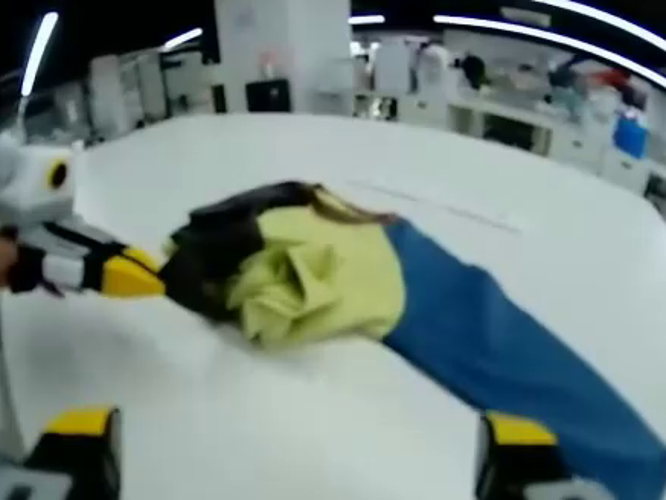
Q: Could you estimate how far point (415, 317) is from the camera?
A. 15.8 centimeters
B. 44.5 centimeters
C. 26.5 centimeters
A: C
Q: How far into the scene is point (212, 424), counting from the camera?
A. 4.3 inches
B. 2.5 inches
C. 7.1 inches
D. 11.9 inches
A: C
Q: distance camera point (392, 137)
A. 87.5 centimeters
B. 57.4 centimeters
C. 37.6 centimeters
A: A
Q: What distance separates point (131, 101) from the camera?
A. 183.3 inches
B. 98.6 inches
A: A
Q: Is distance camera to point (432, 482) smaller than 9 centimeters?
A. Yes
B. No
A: B
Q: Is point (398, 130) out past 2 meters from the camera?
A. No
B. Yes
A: A
